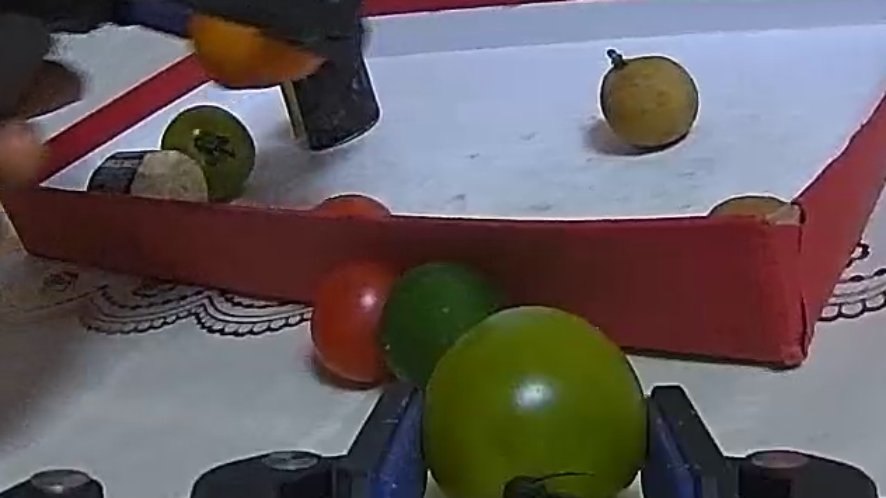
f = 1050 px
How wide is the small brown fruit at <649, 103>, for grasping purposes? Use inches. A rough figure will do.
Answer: 1 in
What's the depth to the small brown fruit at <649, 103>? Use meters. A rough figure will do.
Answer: 0.30 m
